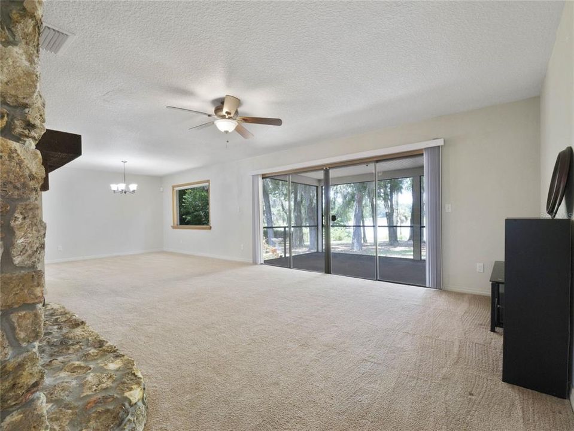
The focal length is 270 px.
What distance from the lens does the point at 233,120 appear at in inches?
125

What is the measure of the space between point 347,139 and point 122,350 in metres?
4.22

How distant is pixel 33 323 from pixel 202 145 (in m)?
4.69

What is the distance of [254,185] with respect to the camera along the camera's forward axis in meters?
6.09

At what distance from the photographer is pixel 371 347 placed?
220 cm

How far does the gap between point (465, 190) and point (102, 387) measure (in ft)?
13.7

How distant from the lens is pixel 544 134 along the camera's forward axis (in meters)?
2.84

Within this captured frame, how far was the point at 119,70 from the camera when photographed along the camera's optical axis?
2.47 metres

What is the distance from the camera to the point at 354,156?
4.58 meters

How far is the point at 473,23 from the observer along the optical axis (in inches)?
77.0

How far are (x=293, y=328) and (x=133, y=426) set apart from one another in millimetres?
1519

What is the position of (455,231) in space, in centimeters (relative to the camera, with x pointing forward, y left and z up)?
(373, -230, -22)

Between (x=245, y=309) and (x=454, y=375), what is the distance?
2.06 meters

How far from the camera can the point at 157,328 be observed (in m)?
2.62

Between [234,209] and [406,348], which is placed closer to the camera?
[406,348]

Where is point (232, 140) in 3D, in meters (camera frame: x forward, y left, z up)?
(4.86, 0.96, 1.33)

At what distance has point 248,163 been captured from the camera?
6.30m

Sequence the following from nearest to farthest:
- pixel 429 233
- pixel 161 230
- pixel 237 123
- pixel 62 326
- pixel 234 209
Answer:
pixel 62 326, pixel 237 123, pixel 429 233, pixel 234 209, pixel 161 230

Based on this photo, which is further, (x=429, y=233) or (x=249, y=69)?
(x=429, y=233)

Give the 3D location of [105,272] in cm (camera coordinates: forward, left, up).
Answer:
(533, 353, -111)

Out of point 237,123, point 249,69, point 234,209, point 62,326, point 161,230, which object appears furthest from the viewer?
point 161,230

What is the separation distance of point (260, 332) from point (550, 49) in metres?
3.44

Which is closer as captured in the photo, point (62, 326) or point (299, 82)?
point (62, 326)
